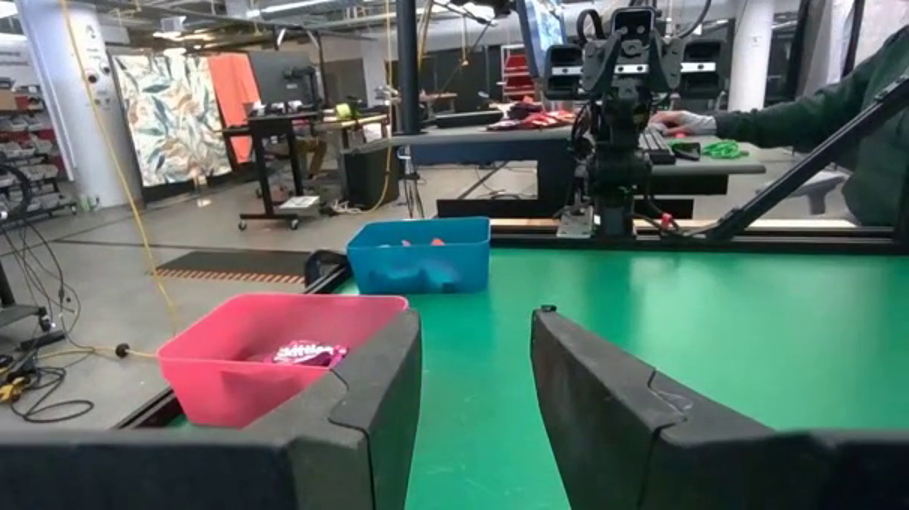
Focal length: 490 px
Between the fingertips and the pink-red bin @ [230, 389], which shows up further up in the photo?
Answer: The fingertips are further up in the photo.
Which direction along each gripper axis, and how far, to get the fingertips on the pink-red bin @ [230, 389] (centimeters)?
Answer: Shift 16.6 cm left, 17.5 cm down and 21.2 cm forward.
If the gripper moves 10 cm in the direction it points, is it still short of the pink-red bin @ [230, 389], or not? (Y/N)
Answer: Y
